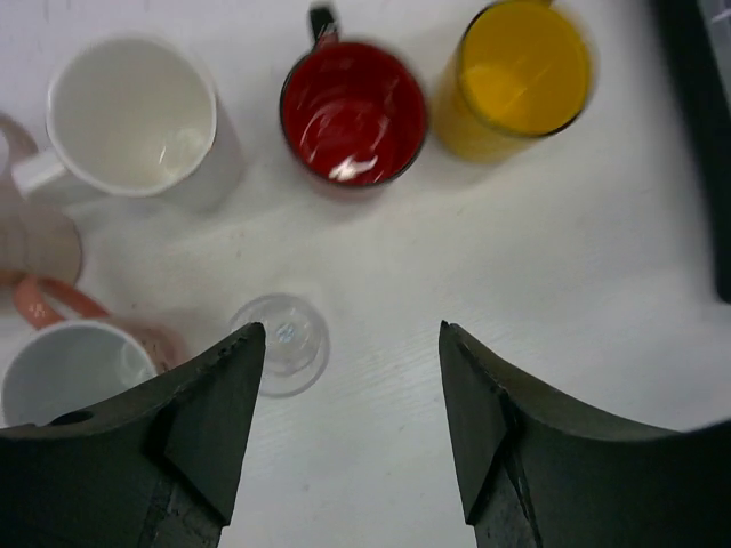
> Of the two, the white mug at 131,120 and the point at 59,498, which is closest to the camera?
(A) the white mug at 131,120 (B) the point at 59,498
(B)
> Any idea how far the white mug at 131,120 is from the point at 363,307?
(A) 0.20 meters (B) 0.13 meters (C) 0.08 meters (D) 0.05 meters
(A)
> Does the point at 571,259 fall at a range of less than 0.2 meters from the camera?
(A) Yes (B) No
(B)
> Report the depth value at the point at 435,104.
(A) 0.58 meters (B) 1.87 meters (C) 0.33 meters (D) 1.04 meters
(C)
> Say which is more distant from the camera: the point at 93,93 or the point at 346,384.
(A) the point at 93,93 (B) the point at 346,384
(B)
